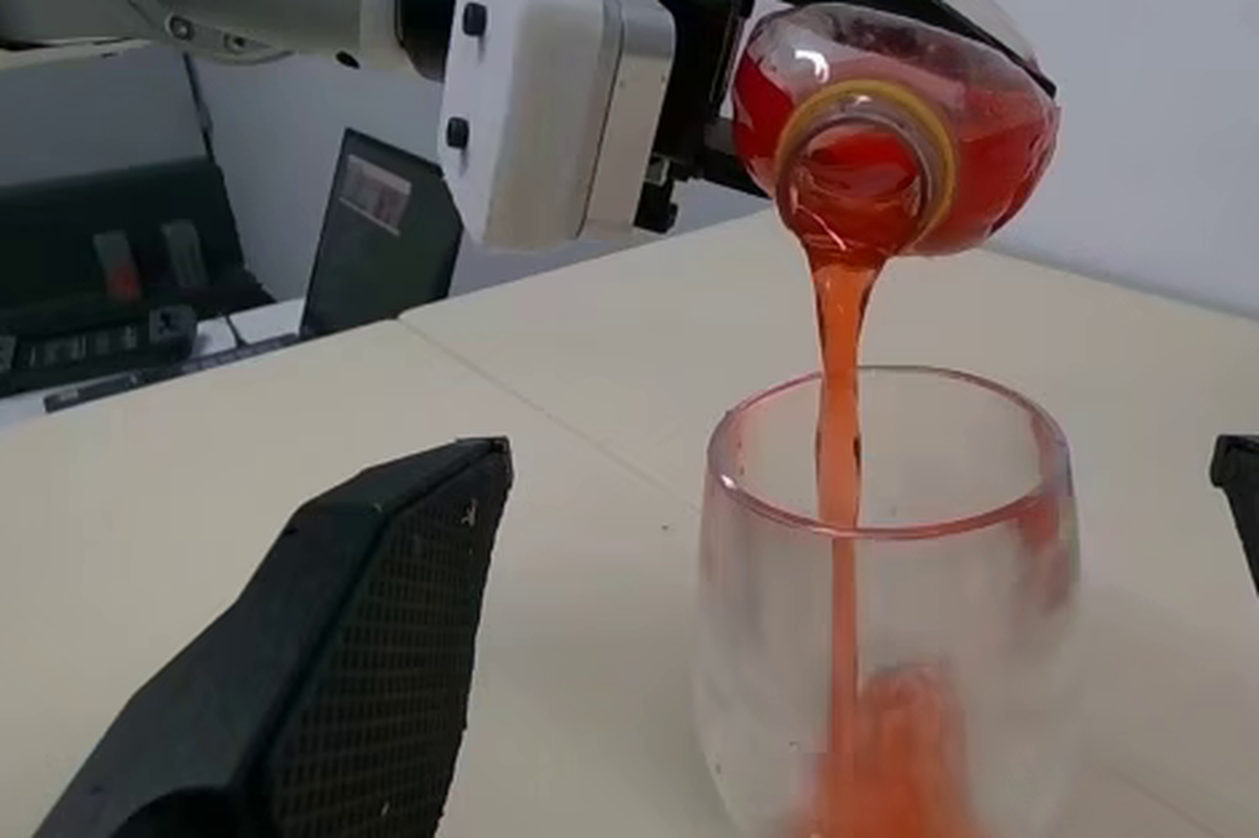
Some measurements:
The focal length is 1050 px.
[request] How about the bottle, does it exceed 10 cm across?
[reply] no
